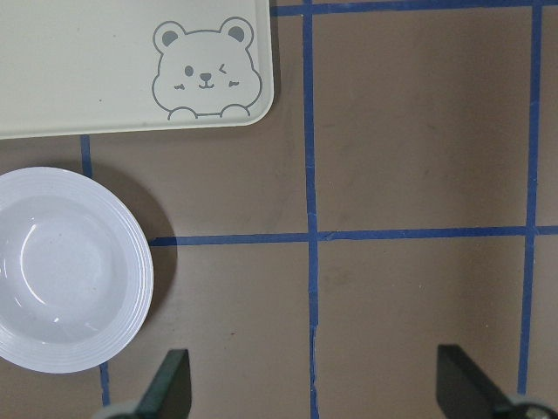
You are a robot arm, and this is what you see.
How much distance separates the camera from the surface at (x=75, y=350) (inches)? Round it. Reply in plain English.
It's 17 inches away.
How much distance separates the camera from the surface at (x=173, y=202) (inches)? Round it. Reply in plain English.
It's 17 inches away.
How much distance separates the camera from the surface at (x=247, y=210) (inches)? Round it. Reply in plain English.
It's 17 inches away.
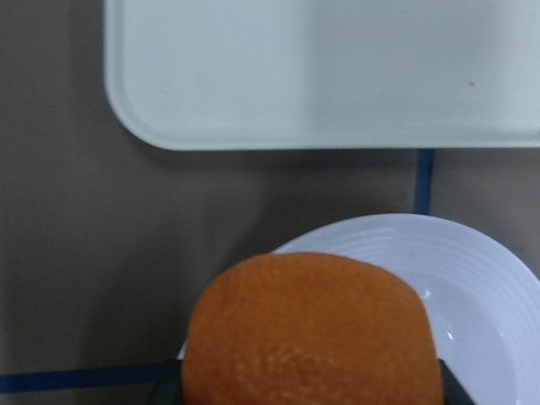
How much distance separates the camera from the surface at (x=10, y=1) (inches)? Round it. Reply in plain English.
It's 8 inches away.
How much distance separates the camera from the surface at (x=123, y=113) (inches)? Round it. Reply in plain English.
It's 9 inches away.
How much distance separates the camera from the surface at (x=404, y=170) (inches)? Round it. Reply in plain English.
It's 10 inches away.
